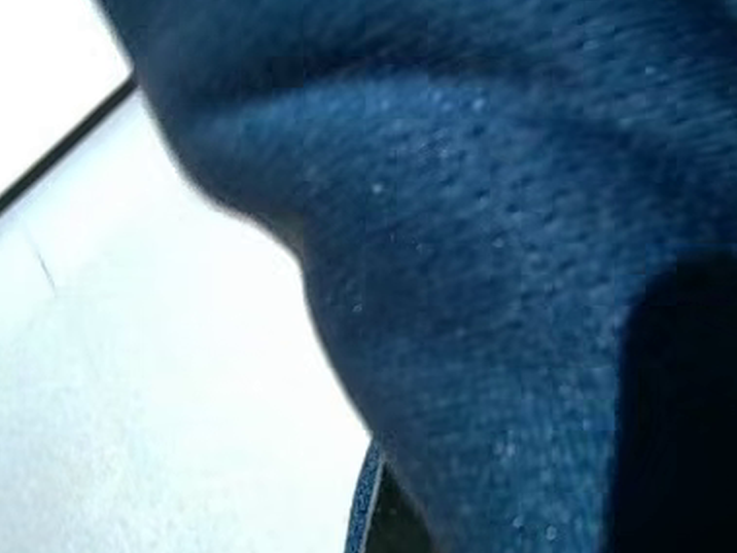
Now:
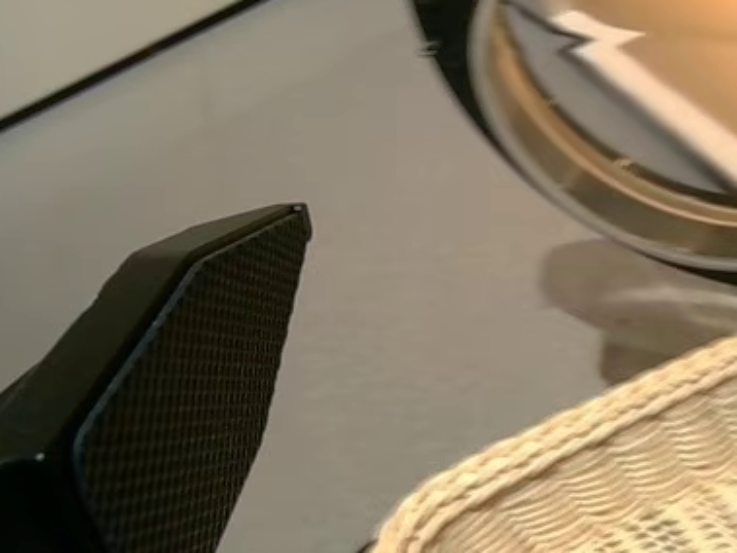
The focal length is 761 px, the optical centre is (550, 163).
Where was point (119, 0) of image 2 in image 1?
out of view
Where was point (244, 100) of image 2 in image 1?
[78, 254]
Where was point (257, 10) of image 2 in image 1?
[67, 155]
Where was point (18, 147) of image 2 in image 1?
out of view
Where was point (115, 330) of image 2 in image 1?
on the gripper
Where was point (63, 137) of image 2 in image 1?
out of view
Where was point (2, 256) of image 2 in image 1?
out of view
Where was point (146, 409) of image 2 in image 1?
on the gripper
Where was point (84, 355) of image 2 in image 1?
on the gripper
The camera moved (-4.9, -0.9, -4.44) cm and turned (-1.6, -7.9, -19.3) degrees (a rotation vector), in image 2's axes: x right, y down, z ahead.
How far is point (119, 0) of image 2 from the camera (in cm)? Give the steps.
Match in image 1: out of view, so can't triangulate
Estimated depth ≈ 165.1 cm
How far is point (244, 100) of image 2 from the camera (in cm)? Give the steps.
Match in image 1: (78, 254)
Lens distortion: too large to triangulate
Estimated depth ≈ 142.3 cm
